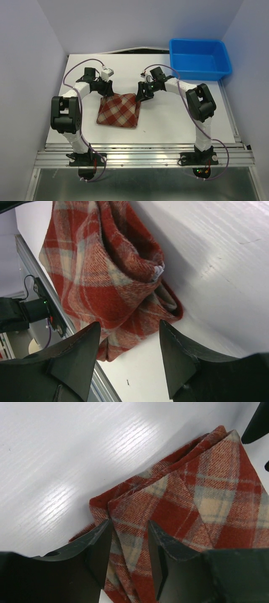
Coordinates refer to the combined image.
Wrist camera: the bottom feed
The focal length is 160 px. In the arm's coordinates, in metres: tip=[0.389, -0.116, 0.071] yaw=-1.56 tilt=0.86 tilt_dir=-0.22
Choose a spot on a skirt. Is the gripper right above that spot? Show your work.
Skirt: pixel (201, 498)
Spot straight below the gripper: (122, 517)
Offset right in the image ≈ 0.086 m
Offset up in the image ≈ 0.019 m
Image right, in the arm's axes = (cos(yaw), sin(yaw)) = (cos(-1.56), sin(-1.56)) = (0.011, -1.000)
Image up, in the arm's axes = (-sin(yaw), cos(yaw)) = (1.000, 0.011)
Move = offset right × image right + offset up × image up = 0.086 × (0.011, -1.000) + 0.019 × (1.000, 0.011) = (0.020, -0.086) m
New position = tip + move = (0.389, -0.116) + (0.020, -0.086) = (0.409, -0.202) m
Distance to move = √(0.020² + (-0.086)²) = 0.088 m
Lined up (within 0.02 m)? 0.088 ≥ 0.02, so no
